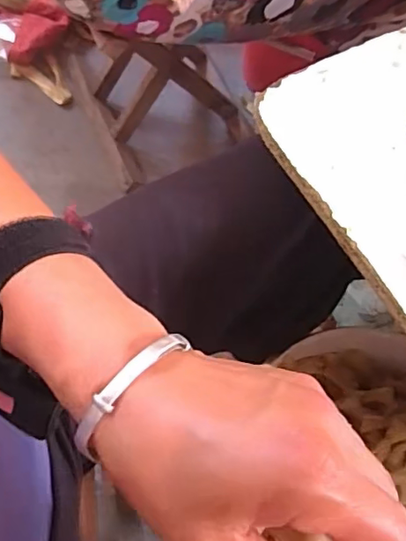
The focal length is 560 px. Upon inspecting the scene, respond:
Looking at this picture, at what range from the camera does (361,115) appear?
392 mm

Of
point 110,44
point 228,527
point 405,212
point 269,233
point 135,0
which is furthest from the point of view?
point 110,44

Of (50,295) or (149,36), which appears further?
(149,36)

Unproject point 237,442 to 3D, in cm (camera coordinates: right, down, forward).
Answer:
(1.1, 5.7, 18.4)

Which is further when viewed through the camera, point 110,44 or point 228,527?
point 110,44

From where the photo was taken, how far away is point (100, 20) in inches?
25.42

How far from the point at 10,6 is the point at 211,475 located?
3.828 ft

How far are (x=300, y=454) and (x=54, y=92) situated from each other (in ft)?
3.330

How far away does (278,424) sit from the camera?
185 mm

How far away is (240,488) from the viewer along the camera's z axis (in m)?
0.179

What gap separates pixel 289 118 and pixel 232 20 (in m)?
0.311

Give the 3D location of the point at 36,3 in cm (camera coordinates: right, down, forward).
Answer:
(-33.1, -53.0, 110.7)

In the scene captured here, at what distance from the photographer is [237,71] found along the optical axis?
1.059 m

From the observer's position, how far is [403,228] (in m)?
0.351

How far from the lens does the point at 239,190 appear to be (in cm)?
39.4

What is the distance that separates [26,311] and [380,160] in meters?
0.266

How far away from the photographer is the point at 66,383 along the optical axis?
0.203 meters

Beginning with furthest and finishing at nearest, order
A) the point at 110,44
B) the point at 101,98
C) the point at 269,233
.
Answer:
the point at 101,98, the point at 110,44, the point at 269,233

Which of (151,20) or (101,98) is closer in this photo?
(151,20)

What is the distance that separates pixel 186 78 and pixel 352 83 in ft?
1.771

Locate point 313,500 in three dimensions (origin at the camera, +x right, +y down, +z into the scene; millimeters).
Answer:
(35, 72, 175)

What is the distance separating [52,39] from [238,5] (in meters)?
0.585

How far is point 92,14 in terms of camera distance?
0.641 meters
